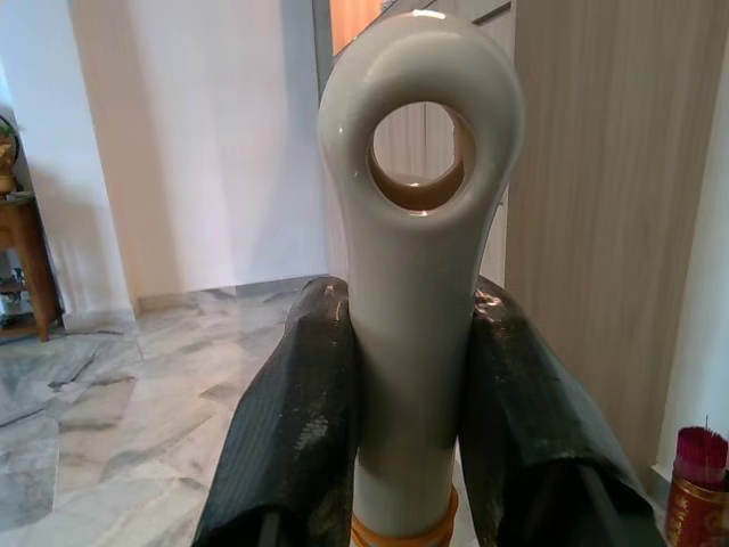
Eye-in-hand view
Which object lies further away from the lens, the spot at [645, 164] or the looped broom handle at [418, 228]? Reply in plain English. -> The spot at [645, 164] is further.
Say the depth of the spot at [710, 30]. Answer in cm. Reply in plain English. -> Its depth is about 81.9 cm.
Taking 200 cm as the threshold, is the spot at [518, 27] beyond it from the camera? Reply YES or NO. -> NO
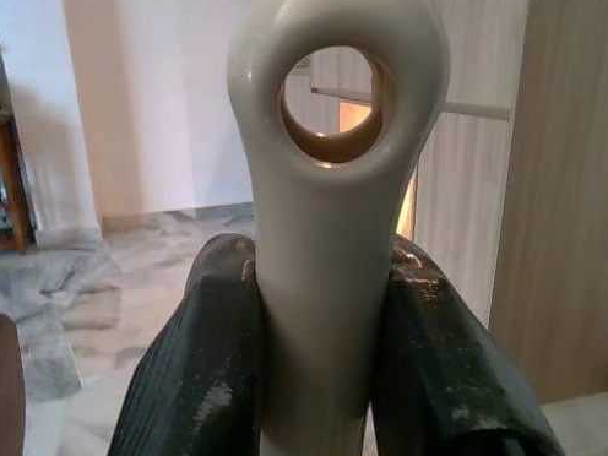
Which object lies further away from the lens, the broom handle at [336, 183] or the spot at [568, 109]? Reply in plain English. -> The spot at [568, 109] is further.
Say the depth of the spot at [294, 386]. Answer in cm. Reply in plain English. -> Its depth is about 7.8 cm.
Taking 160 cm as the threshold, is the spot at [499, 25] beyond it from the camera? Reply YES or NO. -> NO
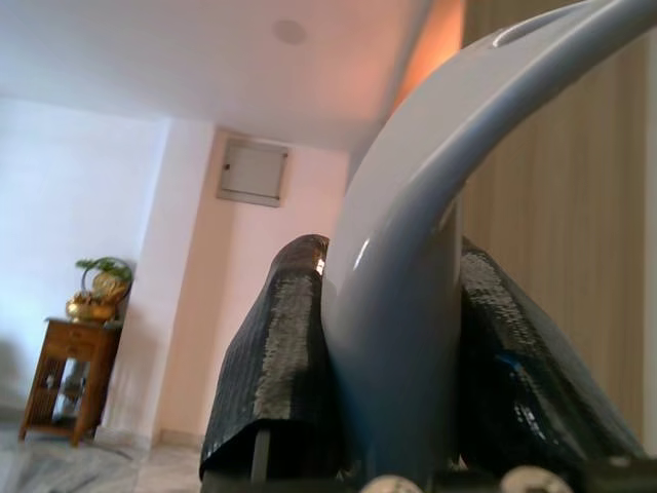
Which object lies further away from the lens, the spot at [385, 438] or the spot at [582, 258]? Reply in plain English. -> The spot at [582, 258] is further.
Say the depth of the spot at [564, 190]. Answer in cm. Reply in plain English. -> Its depth is about 86.5 cm.
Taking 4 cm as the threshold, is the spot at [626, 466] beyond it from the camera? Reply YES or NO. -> YES
